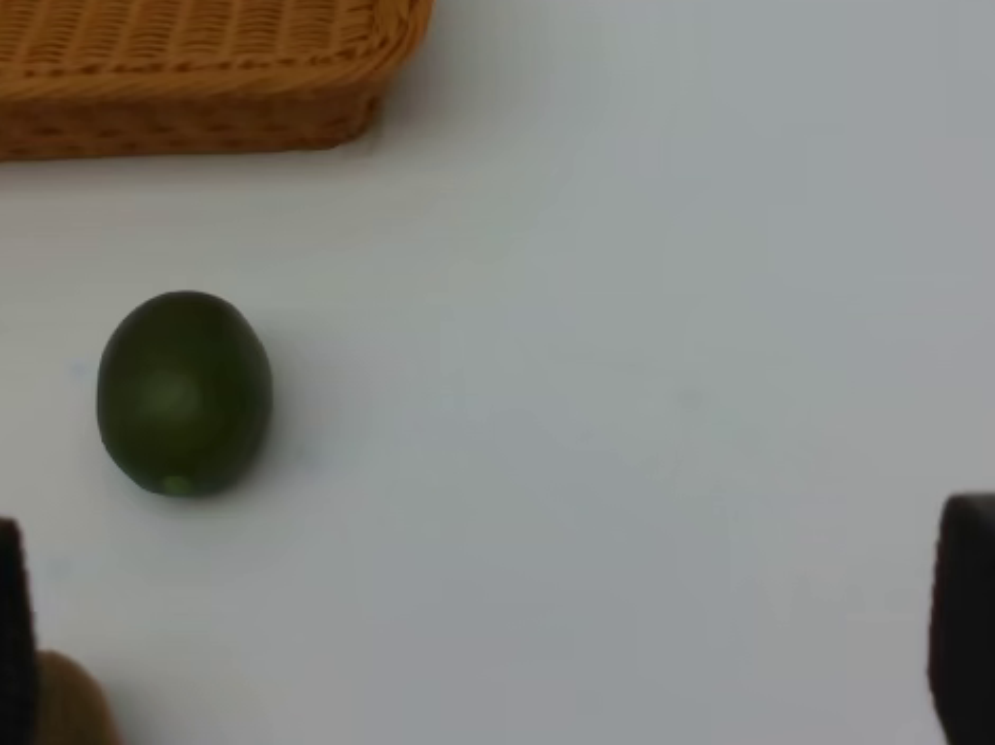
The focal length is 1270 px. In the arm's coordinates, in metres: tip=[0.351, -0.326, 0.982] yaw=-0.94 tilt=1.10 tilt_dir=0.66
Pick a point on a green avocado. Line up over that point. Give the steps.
Green avocado: at (183, 390)
Where the gripper would land: below the picture
Gap right in the picture ≈ -0.101 m
Gap up in the picture ≈ 0.177 m
Picture right, in the arm's axes = (cos(yaw), sin(yaw)) = (cos(-0.94), sin(-0.94)) = (0.590, -0.808)
Picture up, in the arm's axes = (-sin(yaw), cos(yaw)) = (0.808, 0.590)
Move = gap right × picture right + gap up × picture up = -0.101 × (0.590, -0.808) + 0.177 × (0.808, 0.590) = (0.083, 0.186) m
New position = tip + move = (0.351, -0.326) + (0.083, 0.186) = (0.434, -0.140) m
Distance to move = √(0.083² + 0.186²) = 0.204 m
Lined up before moving (within 0.02 m)? 0.204 ≥ 0.02, so no
